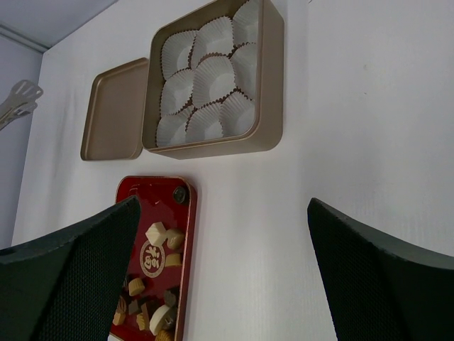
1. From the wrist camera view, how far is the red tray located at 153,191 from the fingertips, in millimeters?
306 mm
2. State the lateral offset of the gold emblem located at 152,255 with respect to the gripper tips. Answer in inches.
left by 4.3 in
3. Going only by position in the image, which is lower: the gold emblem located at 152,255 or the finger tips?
the gold emblem located at 152,255
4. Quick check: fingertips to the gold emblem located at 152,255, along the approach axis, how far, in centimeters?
8.5 cm
